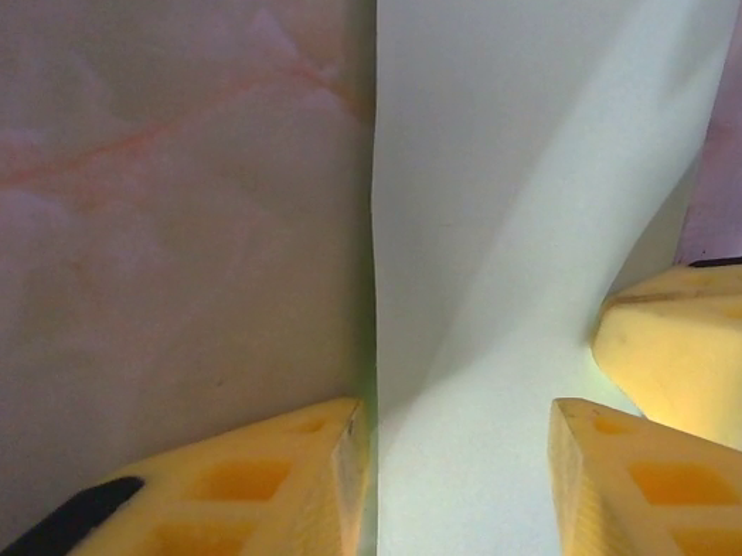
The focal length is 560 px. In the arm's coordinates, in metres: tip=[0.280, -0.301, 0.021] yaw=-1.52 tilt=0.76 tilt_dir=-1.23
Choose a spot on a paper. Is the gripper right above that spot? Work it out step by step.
Paper: pixel (557, 12)
Spot straight below the gripper: (427, 368)
Offset right in the image ≈ 0.028 m
Offset up in the image ≈ 0.062 m
Image right, in the arm's axes = (cos(yaw), sin(yaw)) = (cos(-1.52), sin(-1.52)) = (0.051, -0.999)
Image up, in the arm's axes = (-sin(yaw), cos(yaw)) = (0.999, 0.051)
Move = offset right × image right + offset up × image up = 0.028 × (0.051, -0.999) + 0.062 × (0.999, 0.051) = (0.063, -0.025) m
Target = tip + move = (0.280, -0.301) + (0.063, -0.025) = (0.343, -0.326) m
Distance to move = √(0.063² + (-0.025)²) = 0.068 m
Lined up (within 0.02 m)? 0.068 ≥ 0.02, so no
